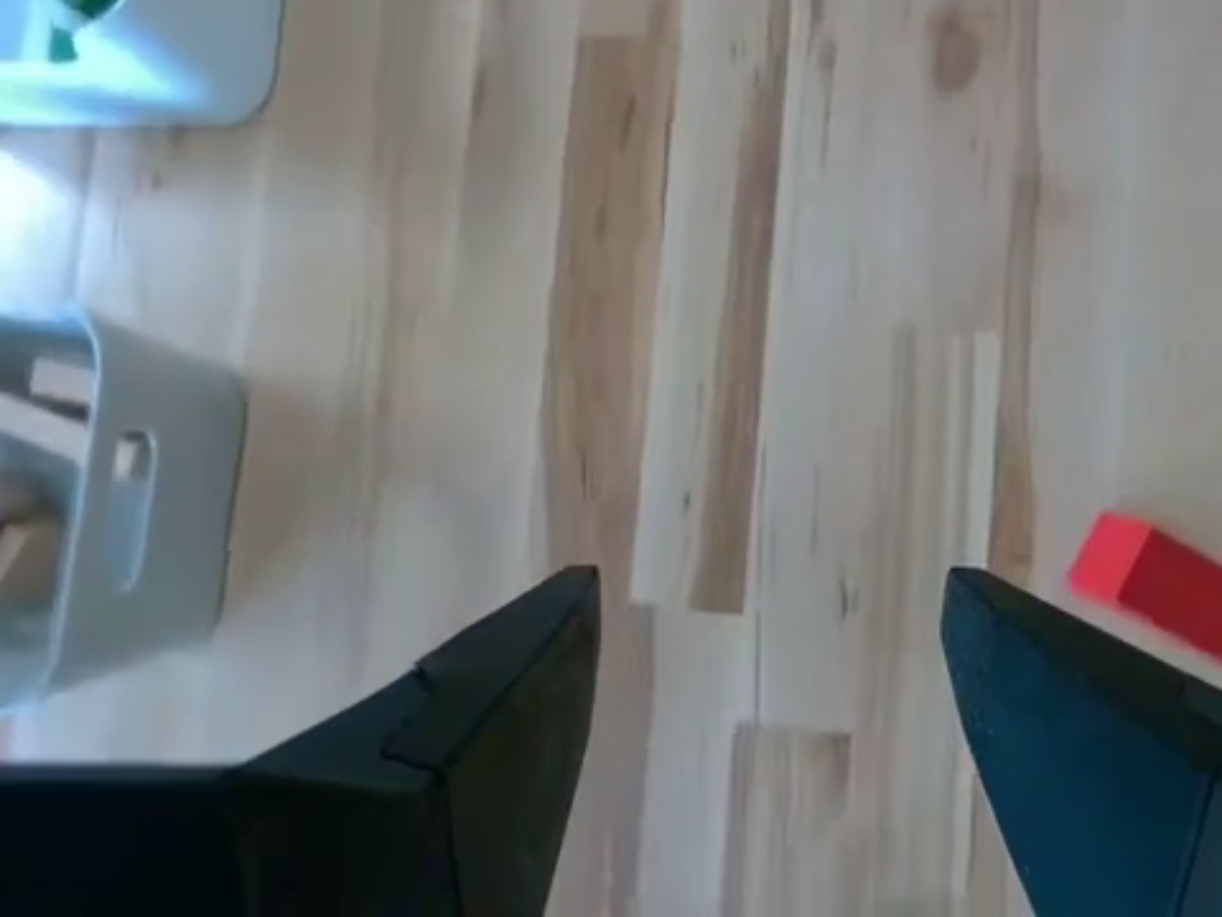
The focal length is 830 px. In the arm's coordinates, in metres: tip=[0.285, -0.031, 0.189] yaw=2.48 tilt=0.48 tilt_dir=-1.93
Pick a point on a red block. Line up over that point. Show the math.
Red block: pixel (1144, 574)
Going straight down, the gripper lands at: (823, 575)
Error right in the image ≈ 0.109 m
Error up in the image ≈ 0.001 m
Image right, in the arm's axes = (cos(yaw), sin(yaw)) = (cos(2.48), sin(2.48)) = (-0.789, 0.614)
Image up, in the arm's axes = (-sin(yaw), cos(yaw)) = (-0.614, -0.789)
Move = error right · image right + error up · image up = 0.109 · (-0.789, 0.614) + 0.001 · (-0.614, -0.789) = (-0.087, 0.066) m
New position = tip + move = (0.285, -0.031) + (-0.087, 0.066) = (0.198, 0.035) m
Distance to move = √((-0.087)² + 0.066²) = 0.109 m
Lined up to begin with (within 0.02 m)? 0.109 ≥ 0.02, so no
